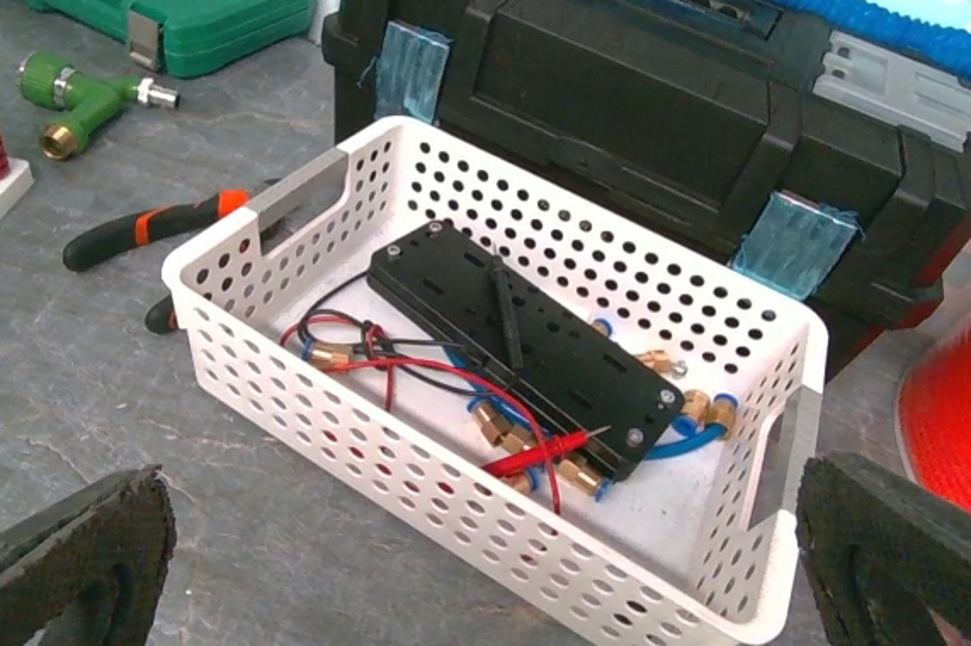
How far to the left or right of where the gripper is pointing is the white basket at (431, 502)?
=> It comes to 16 mm left.
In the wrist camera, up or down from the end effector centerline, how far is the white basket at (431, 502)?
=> Just 150 mm down.
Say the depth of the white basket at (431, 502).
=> The camera is 290 mm from the white basket at (431, 502).
